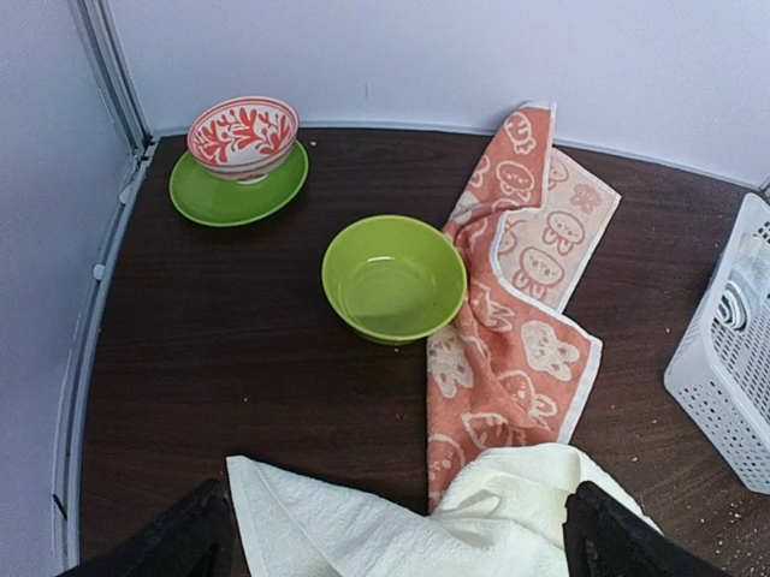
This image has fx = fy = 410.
<question>what is distance of the white towel located at [496, 523] to the camera
Roughly is fine.</question>
<answer>25 cm</answer>
<question>What's the horizontal offset of the white towel located at [496, 523] from the tool tip in this view? Roughly is fine.</question>
<answer>Right: 7 cm</answer>
<question>Identify the one nearer the gripper fingertips: the white basket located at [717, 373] or the orange towel located at [511, 367].</question>
<answer>The orange towel</answer>
<question>I'd like to know the vertical offset, gripper frame, from my fingers' line to the white towel located at [496, 523]. Roughly is fine.</question>
<answer>Down: 16 cm</answer>
